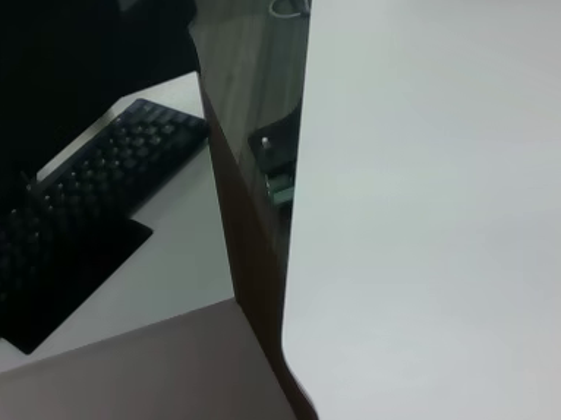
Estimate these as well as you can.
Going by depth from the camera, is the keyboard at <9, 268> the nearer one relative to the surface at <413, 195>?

no

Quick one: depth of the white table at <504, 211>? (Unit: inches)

18.4 inches

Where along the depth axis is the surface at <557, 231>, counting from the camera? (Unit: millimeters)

449 millimeters

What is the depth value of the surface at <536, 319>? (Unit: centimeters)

41.8 centimeters

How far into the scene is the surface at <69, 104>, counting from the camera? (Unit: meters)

0.804 meters

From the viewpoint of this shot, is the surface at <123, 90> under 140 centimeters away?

yes

